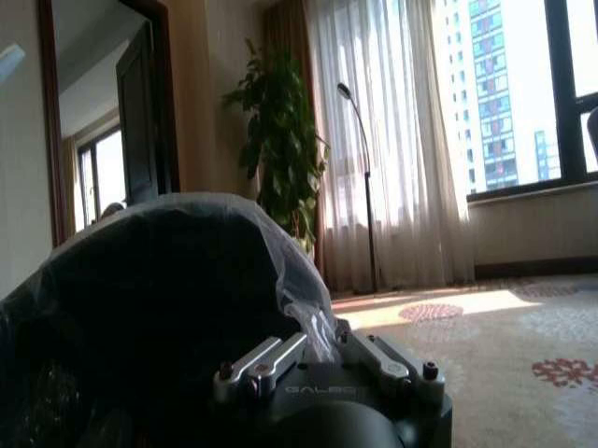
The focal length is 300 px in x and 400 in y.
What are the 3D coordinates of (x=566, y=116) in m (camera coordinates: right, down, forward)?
(1.996, -0.650, 2.254)

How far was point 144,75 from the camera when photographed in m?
2.645

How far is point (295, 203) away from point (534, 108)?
1.962m

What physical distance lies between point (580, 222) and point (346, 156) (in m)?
1.817

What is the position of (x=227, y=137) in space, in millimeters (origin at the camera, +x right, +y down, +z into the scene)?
(-632, -600, 2589)

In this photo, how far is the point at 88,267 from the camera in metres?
0.197

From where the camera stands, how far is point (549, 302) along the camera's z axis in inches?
62.39

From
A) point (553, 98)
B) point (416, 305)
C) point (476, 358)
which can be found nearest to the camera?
point (476, 358)

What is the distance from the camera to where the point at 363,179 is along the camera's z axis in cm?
285.5

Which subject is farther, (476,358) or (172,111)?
(172,111)

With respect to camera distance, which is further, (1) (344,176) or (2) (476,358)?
(1) (344,176)

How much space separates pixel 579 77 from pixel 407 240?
59.56 inches

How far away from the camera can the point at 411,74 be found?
2610 mm

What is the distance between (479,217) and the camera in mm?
2437

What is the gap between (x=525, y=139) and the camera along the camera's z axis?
7.834 feet

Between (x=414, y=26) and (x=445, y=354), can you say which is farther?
(x=414, y=26)

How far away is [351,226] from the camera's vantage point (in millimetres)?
2916

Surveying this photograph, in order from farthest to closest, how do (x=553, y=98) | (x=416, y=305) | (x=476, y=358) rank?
(x=553, y=98) → (x=416, y=305) → (x=476, y=358)

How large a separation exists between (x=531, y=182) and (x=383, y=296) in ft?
4.450

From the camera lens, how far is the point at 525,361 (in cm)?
102.5

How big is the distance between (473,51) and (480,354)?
221.6 cm

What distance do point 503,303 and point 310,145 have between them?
1555 mm

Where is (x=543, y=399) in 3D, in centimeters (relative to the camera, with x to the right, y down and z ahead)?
(65.8, 34.3, 81.6)
